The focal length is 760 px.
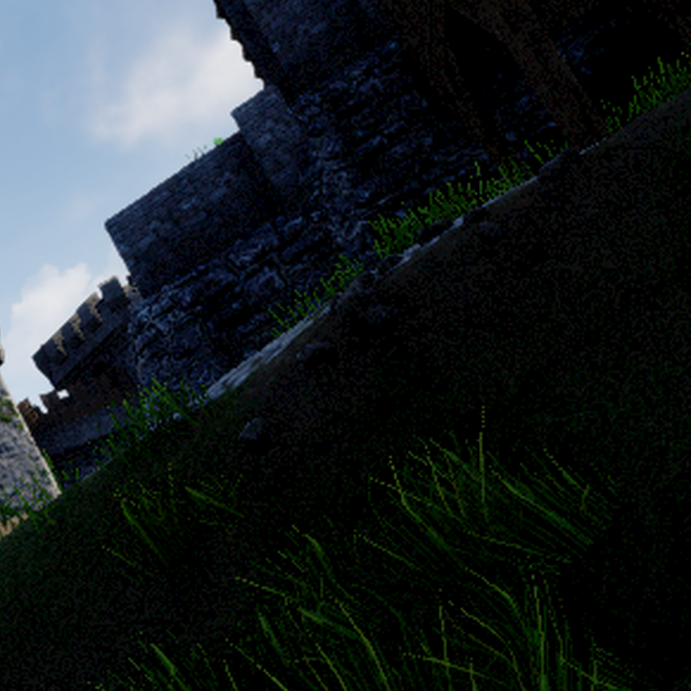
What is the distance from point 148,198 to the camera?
14.9m

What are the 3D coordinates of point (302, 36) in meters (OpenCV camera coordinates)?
(-0.93, -6.16, 15.49)

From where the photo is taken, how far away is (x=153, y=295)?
14.2 metres

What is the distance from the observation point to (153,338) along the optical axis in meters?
13.6

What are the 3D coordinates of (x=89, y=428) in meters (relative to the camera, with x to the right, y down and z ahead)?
(-15.89, 5.06, 44.95)

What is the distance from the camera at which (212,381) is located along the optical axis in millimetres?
13185

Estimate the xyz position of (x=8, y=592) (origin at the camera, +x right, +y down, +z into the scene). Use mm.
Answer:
(-2338, 1705, 4918)

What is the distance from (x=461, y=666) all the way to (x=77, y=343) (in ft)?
166

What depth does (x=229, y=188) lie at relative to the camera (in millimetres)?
14708

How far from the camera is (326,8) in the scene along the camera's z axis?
15459mm

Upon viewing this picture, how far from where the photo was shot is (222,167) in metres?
14.7

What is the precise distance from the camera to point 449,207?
27.2 feet

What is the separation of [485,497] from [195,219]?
40.7ft

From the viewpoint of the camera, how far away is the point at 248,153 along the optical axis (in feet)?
48.2
